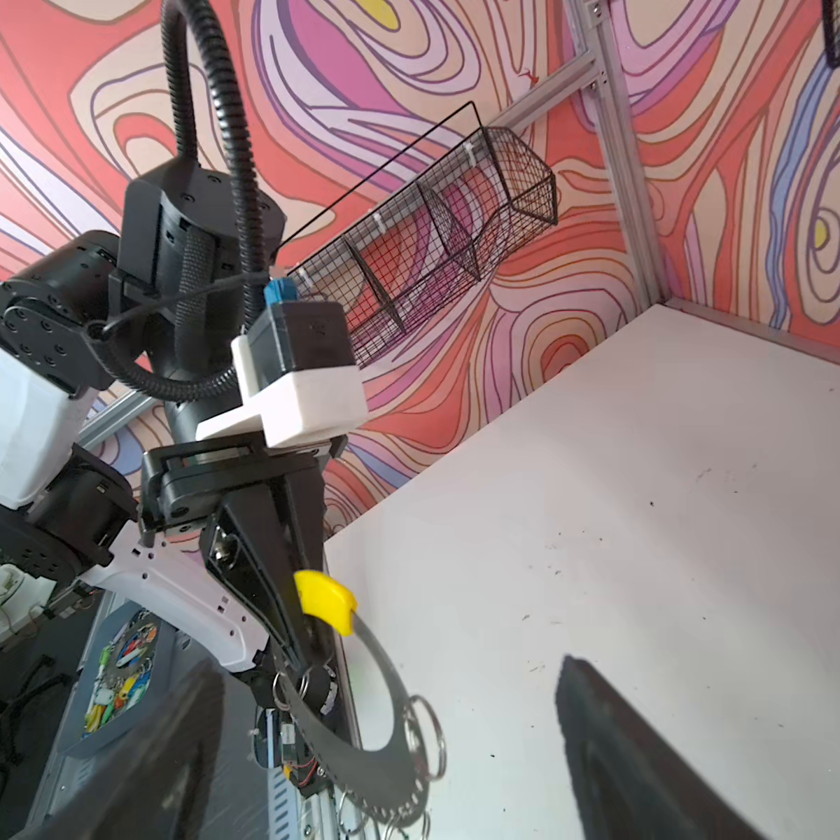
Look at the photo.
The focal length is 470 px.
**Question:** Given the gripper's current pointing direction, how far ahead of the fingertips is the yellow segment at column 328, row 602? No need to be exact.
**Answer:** About 7 cm

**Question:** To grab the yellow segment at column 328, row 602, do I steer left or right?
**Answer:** Left

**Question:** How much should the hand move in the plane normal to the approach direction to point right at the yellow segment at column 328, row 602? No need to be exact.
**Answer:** Left 2 cm, down 6 cm

